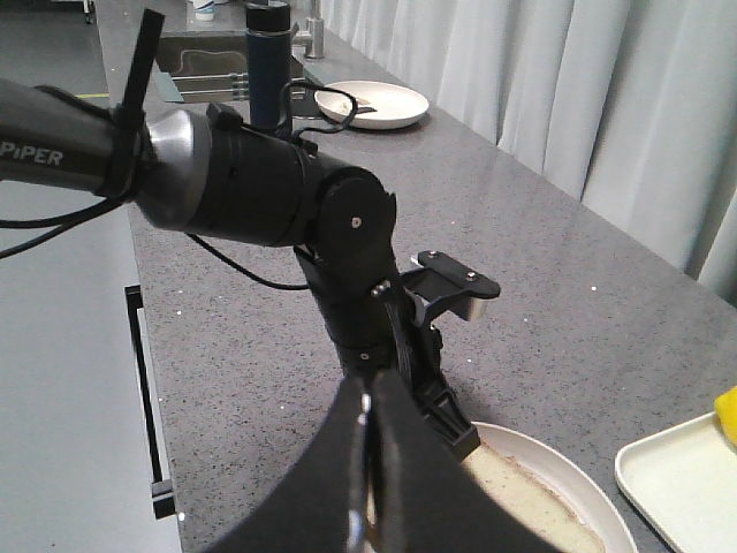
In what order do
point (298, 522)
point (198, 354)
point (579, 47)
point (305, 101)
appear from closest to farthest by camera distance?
point (298, 522), point (198, 354), point (579, 47), point (305, 101)

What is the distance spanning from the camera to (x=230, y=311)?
586mm

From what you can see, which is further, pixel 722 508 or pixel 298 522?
pixel 722 508

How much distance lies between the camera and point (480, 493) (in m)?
0.072

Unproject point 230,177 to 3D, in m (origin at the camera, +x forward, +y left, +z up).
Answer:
(0.273, 0.064, 0.041)

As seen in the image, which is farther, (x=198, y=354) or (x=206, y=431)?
(x=198, y=354)

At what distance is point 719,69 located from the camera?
2.058 feet

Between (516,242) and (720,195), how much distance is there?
23.9 cm

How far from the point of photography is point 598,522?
40.1 cm

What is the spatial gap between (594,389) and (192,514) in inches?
14.30

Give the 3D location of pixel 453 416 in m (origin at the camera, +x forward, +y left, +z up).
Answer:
(0.368, -0.057, -0.099)

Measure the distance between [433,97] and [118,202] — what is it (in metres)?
1.034

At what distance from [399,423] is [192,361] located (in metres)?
0.465

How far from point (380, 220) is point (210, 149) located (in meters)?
0.101

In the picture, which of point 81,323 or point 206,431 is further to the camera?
point 81,323

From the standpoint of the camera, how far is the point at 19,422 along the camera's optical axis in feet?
4.699

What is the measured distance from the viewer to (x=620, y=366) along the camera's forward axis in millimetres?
559

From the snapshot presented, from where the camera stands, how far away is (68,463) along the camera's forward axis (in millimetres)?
1346

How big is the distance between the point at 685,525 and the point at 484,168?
0.626 meters

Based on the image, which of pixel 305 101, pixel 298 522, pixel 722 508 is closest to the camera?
pixel 298 522

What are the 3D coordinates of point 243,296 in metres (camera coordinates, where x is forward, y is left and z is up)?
(0.607, 0.130, -0.036)

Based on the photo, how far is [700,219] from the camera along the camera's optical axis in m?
0.699

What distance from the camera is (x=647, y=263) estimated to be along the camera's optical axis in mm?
727
